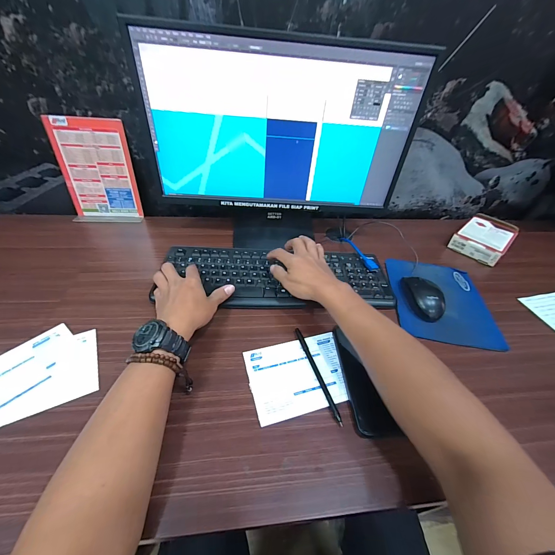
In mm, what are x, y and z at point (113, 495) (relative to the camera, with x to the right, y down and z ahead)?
(-143, 189, 233)

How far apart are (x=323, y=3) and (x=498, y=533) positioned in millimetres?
733

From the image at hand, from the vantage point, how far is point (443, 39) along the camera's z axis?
52.6 cm

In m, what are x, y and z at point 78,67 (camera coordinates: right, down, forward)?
(-0.368, -0.388, 0.496)

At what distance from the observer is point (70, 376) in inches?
14.17

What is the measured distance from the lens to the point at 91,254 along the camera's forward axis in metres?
0.567

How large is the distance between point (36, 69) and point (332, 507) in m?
0.829

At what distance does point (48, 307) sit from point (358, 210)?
0.727 m

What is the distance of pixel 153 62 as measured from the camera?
42.4 centimetres

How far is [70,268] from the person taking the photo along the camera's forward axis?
517 mm

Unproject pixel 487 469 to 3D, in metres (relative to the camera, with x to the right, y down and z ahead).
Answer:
(0.171, 0.157, 0.219)

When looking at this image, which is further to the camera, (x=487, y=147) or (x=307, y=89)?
(x=487, y=147)

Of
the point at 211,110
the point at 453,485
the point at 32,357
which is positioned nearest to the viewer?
the point at 453,485

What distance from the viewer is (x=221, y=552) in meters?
0.464

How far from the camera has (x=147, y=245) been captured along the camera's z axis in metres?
0.608

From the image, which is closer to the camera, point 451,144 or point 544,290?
point 544,290

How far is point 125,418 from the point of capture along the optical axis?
26.4 cm

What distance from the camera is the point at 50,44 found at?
47.2cm

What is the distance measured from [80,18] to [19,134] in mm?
269

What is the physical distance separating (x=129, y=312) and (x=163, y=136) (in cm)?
32.6

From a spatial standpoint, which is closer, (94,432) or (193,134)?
(94,432)

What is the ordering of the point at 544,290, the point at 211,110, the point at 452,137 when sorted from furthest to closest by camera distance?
the point at 452,137
the point at 544,290
the point at 211,110
